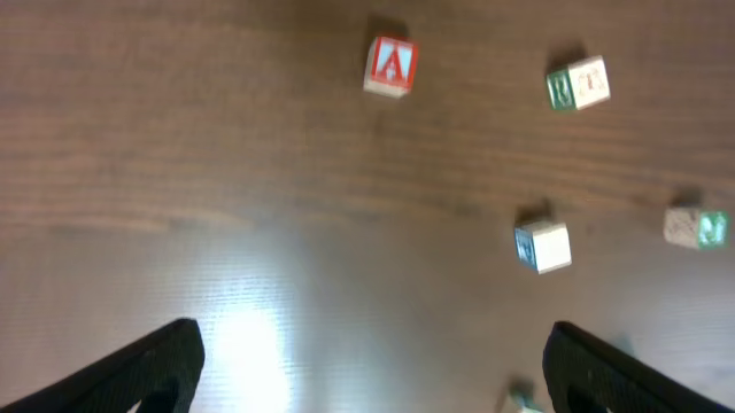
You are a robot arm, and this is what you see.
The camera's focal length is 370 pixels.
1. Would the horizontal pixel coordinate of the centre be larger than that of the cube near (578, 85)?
no
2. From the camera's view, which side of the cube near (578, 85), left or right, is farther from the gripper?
right
